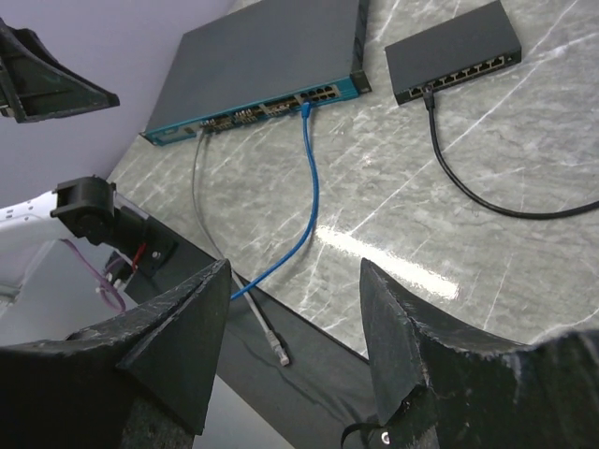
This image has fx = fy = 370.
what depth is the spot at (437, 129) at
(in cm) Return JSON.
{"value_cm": 47.3}
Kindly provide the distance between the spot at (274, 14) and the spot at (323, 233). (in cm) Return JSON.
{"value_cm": 46.9}
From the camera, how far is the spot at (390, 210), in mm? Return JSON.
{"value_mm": 454}
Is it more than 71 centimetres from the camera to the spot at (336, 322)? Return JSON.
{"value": false}
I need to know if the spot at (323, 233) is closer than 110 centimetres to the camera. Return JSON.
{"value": true}
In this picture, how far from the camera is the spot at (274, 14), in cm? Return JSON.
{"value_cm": 69.6}
